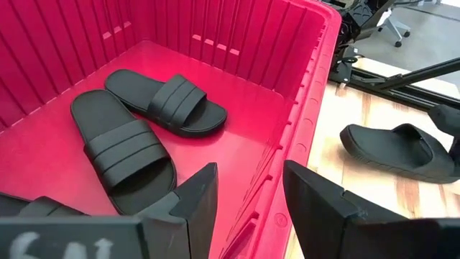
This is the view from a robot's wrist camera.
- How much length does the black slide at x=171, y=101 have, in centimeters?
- 23.7 centimetres end to end.
